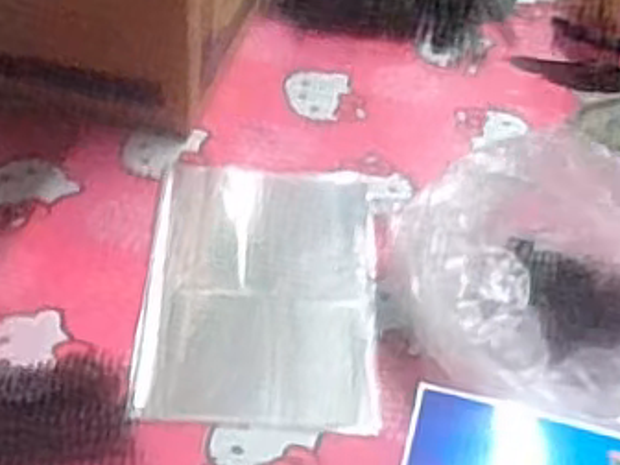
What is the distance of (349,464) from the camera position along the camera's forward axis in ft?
2.253

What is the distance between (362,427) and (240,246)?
201 millimetres

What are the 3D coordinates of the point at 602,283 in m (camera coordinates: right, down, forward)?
(0.230, 0.040, 0.830)

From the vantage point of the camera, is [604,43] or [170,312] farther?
[604,43]

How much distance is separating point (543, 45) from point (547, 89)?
6.2 centimetres

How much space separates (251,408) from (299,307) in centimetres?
10.8

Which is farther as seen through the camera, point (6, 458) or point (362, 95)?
point (362, 95)

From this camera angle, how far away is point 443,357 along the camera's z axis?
69.8 centimetres

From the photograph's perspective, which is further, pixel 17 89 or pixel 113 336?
pixel 17 89

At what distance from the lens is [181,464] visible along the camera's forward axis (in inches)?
26.75

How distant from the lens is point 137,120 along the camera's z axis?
929mm

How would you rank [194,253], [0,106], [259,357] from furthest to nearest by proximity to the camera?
[0,106], [194,253], [259,357]

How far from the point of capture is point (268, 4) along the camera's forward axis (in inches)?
42.72

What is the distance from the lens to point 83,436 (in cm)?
69.0

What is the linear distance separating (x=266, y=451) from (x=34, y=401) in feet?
0.518

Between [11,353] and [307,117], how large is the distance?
36.8 centimetres

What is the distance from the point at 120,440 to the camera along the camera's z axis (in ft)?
2.262

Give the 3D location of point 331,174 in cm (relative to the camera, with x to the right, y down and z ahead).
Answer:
(1.9, -5.1, 92.4)

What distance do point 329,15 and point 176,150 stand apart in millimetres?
271

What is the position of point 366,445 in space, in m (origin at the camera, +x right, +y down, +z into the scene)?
(0.037, 0.140, 0.698)

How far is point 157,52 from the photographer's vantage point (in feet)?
2.906

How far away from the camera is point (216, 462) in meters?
0.685

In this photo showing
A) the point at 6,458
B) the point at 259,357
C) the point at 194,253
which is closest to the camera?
the point at 6,458
